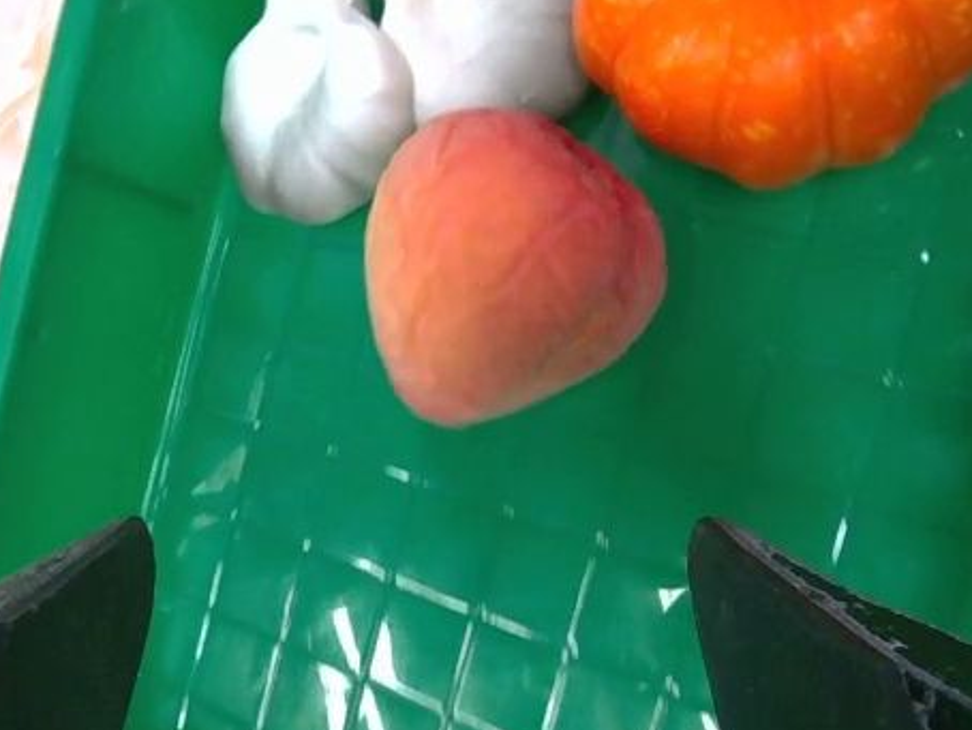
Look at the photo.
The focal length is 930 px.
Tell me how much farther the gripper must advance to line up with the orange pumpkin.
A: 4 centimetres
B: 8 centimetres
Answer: B
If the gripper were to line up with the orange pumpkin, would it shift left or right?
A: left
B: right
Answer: B
